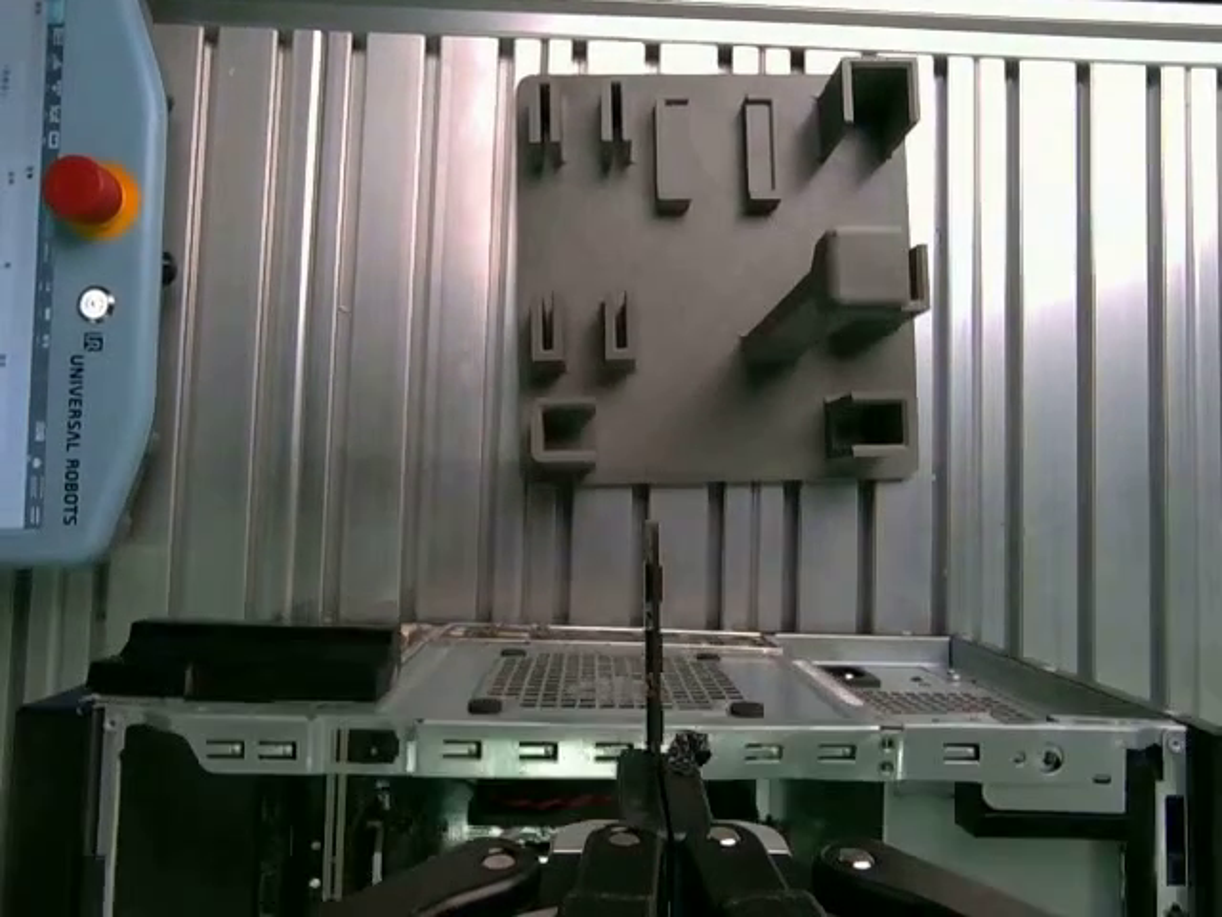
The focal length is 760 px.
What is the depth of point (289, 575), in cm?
38.7
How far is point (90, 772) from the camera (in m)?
0.219
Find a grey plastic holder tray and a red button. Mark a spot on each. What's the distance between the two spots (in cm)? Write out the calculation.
Grey plastic holder tray: at (722, 285), depth ~ 39.3 cm
Red button: at (83, 191), depth ~ 33.4 cm
Gap across the image ~ 29.5 cm
Depth gap = 39.3 - 33.4 = 5.9 cm
Total distance = sqrt(gap across the image**2 + depth gap**2) = sqrt(29.5**2 + 5.9**2) = 30.1 cm
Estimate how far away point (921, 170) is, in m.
0.407
